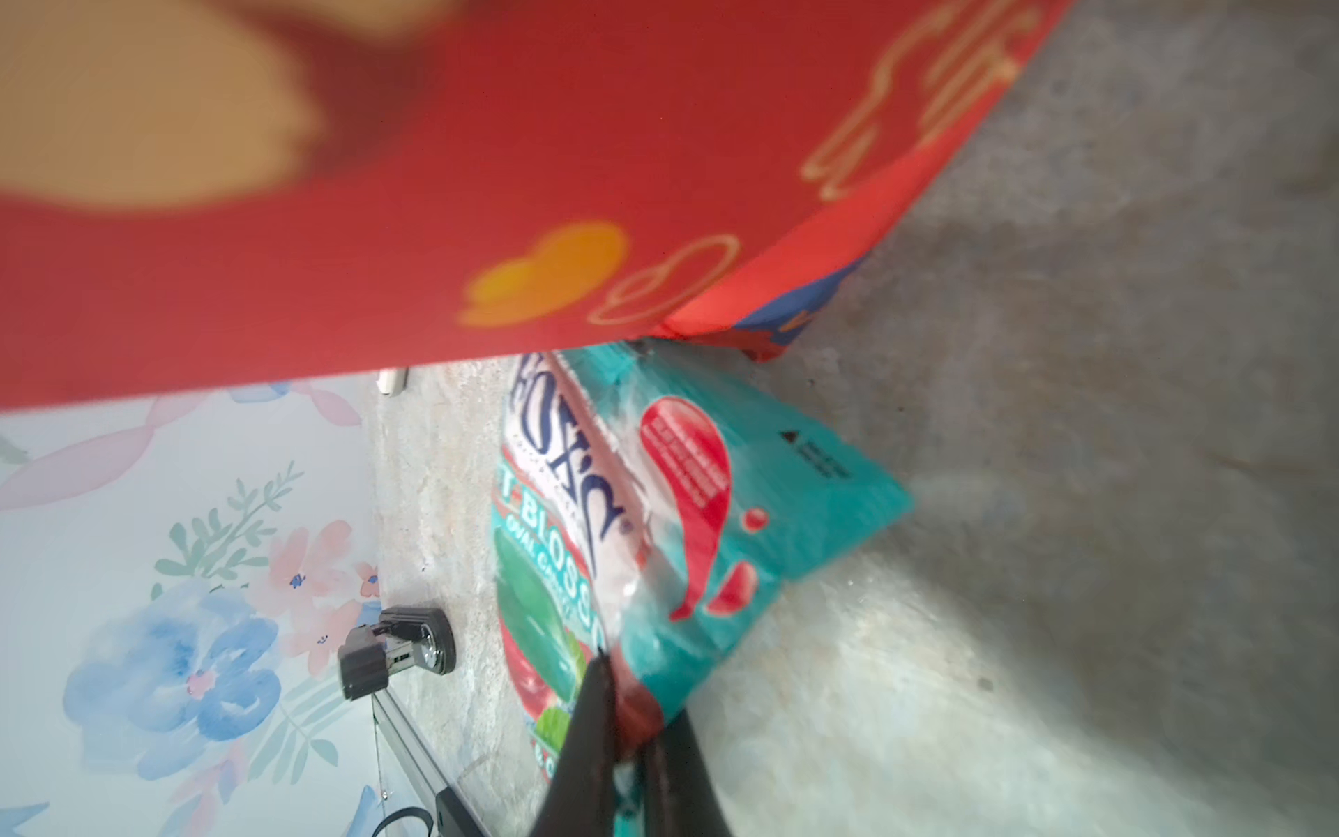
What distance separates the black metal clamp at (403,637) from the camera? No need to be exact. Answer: About 0.33 metres.
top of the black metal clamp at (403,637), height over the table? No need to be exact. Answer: About 0.06 metres.
